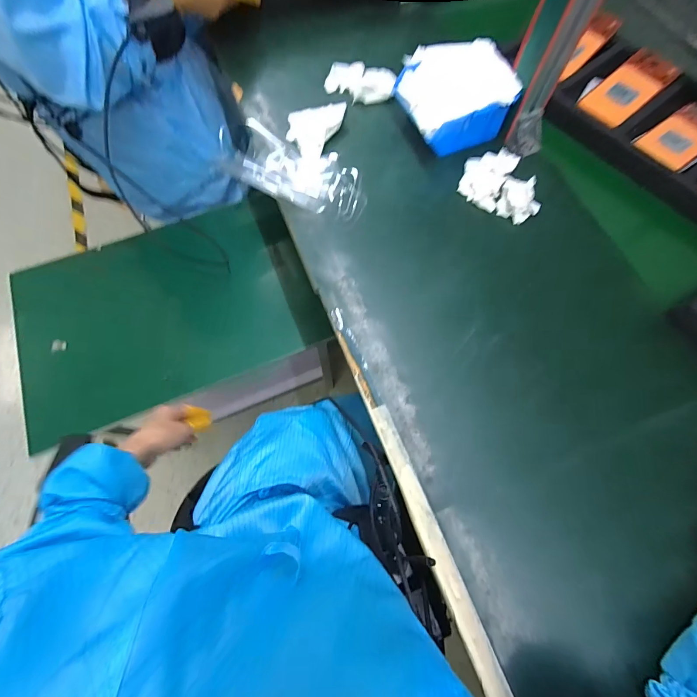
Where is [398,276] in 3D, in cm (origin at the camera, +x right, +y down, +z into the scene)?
(6.7, -9.6, 45.8)

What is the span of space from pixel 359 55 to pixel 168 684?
2.529 ft

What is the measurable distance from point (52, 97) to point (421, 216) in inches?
22.08

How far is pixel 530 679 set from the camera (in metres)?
0.318

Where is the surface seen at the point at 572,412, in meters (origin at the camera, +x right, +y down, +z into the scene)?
(0.260, 0.075, 0.400)

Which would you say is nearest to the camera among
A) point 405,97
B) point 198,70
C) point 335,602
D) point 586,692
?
point 335,602

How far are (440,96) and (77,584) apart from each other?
617mm

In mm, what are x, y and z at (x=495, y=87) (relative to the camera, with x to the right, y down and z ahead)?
(191, -337, 440)

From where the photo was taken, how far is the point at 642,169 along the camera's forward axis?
0.483 m

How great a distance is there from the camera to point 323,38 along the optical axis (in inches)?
23.68

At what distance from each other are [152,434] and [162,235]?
45.6cm

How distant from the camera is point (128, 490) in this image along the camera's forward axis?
38.9 centimetres

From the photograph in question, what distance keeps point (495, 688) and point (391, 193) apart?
556 millimetres

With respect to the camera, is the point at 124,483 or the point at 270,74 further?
the point at 270,74

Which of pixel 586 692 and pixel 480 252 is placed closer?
pixel 586 692

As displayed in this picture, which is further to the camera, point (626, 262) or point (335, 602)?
point (626, 262)

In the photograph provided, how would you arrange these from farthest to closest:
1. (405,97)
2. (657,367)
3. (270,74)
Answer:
1. (270,74)
2. (405,97)
3. (657,367)

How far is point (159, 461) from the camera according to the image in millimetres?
1011

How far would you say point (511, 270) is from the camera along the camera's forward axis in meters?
0.444

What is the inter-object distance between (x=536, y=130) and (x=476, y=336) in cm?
32.2

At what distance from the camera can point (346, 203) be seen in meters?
0.481

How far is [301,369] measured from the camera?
1.002 m

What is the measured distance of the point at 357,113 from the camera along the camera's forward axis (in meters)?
0.532
